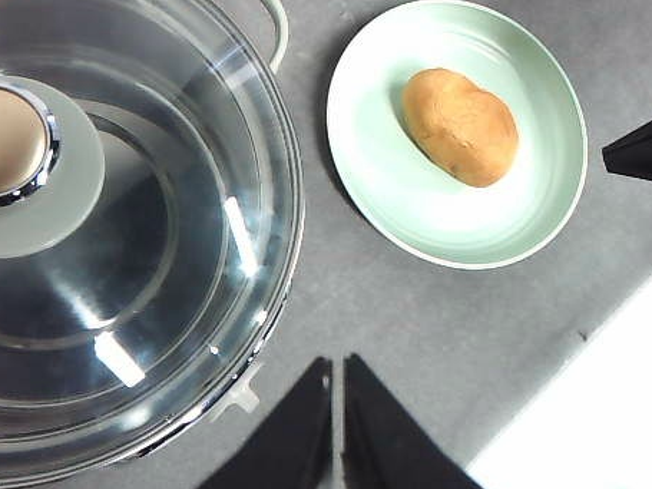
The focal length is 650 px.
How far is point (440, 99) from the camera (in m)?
0.452
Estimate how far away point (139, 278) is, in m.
0.378
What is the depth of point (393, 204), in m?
0.473
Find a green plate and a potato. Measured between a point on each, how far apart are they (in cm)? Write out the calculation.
Green plate: at (453, 224), depth ≈ 48.1 cm
Potato: at (457, 121), depth ≈ 45.2 cm
Offset across the image ≈ 7.2 cm
Depth offset = 48.1 − 45.2 = 2.9 cm
Straight-line distance = √(offset across the image² + depth offset²) = √(7.2² + 2.9²) = 7.8 cm
